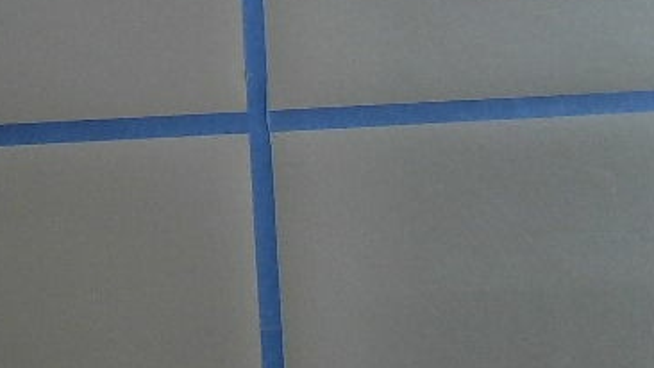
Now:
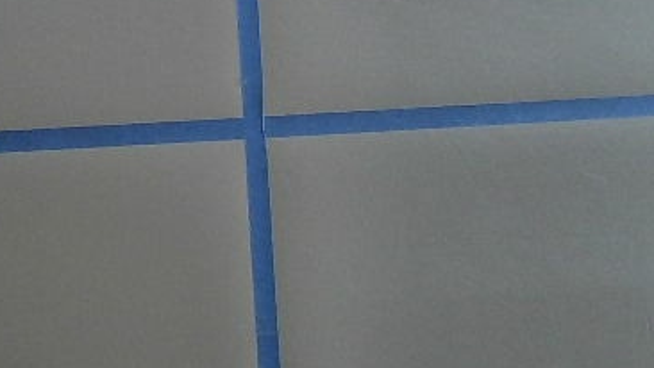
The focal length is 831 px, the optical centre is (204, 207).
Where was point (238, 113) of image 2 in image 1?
[243, 107]
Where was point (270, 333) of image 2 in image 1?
[274, 328]
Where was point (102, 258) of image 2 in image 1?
[105, 252]
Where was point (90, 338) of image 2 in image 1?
[93, 333]
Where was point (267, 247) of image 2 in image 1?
[271, 242]
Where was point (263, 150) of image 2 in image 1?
[267, 145]
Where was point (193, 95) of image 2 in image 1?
[198, 89]
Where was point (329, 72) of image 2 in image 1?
[334, 66]
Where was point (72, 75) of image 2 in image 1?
[75, 68]
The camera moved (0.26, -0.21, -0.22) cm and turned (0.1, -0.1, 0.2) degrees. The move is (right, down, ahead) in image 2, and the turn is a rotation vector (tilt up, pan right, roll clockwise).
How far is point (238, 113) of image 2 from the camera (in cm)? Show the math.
Same point in image 1: (243, 107)
Lens distortion: small
With the camera's turn undone = (243, 107) rotated by (-0.1, 0.1, -0.2) degrees = (244, 108)
Parallax in x = 244 - 238 = 6 px, too small to triangulate
Depth by eye ≈ 37.8 cm
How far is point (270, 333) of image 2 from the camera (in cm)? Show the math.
Same point in image 1: (274, 328)
Lens distortion: small
With the camera's turn undone = (274, 328) rotated by (-0.1, 0.1, -0.2) degrees = (276, 329)
Parallax in x = 276 - 270 = 6 px, too small to triangulate
Depth by eye ≈ 37.5 cm
